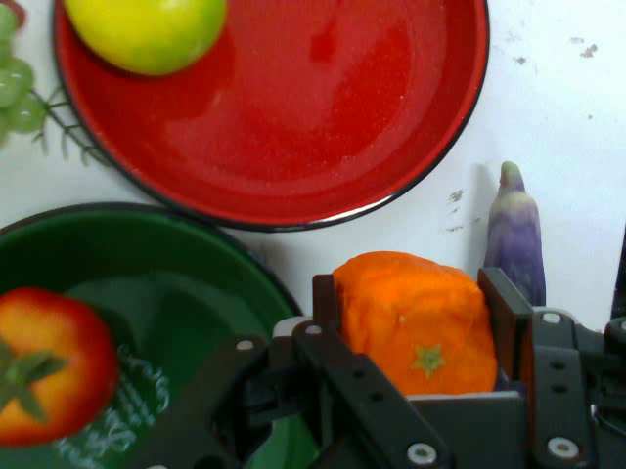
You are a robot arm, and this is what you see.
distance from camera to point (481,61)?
0.332 meters
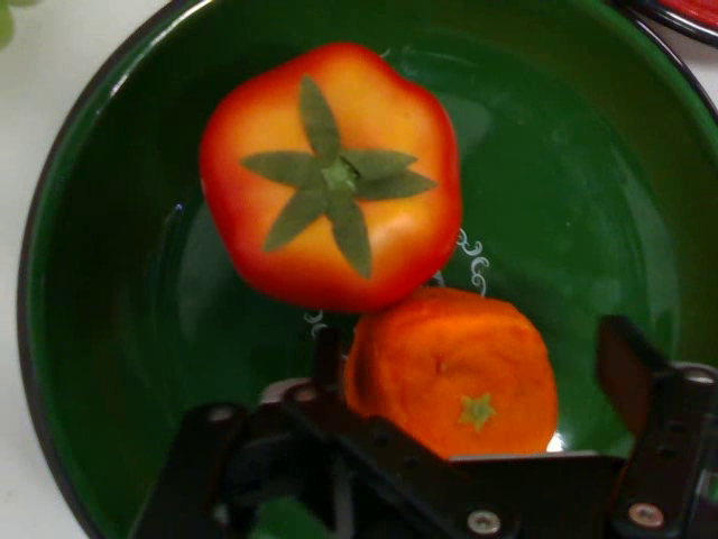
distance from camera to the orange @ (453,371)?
0.179 meters
